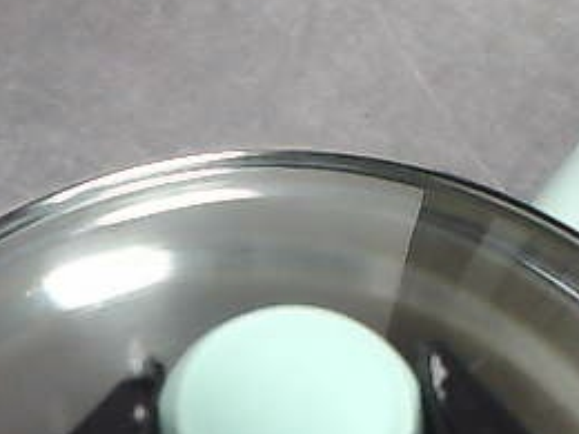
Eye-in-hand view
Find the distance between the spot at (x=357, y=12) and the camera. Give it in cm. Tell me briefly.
Seen from the camera, the spot at (x=357, y=12) lies at a depth of 45.8 cm.
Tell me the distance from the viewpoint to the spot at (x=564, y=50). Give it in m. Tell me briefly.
The z-distance from the camera to the spot at (x=564, y=50) is 0.444 m.
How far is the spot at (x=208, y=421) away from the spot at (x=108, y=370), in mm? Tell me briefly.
Straight-line distance, the spot at (x=208, y=421) to the spot at (x=108, y=370): 62 mm.
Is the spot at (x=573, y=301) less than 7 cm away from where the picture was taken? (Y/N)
N.
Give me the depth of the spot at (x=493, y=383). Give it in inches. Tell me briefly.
Relative to the camera, the spot at (x=493, y=383) sits at a depth of 6.3 in.
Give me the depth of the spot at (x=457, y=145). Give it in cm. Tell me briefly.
The camera sees the spot at (x=457, y=145) at a depth of 40.4 cm.
